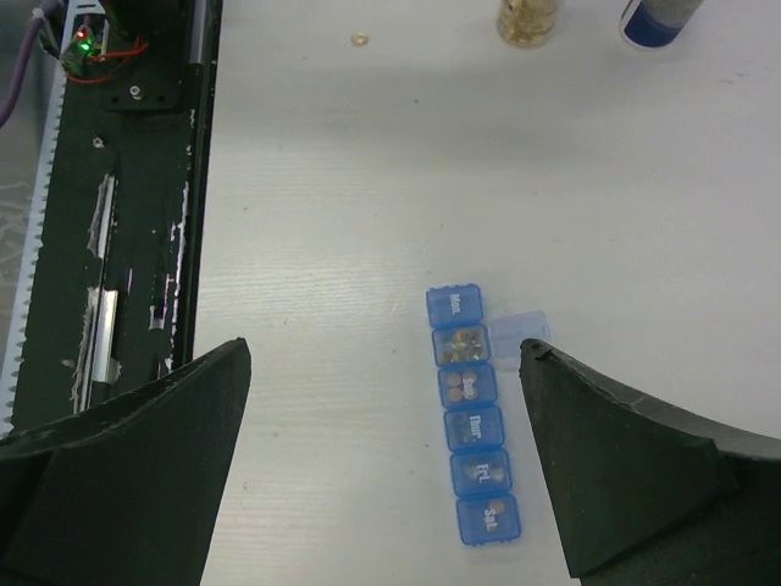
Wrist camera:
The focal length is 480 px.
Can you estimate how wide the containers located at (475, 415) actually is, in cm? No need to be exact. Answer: 4 cm
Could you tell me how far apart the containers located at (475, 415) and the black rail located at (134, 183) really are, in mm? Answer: 321 mm
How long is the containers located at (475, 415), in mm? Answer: 167 mm
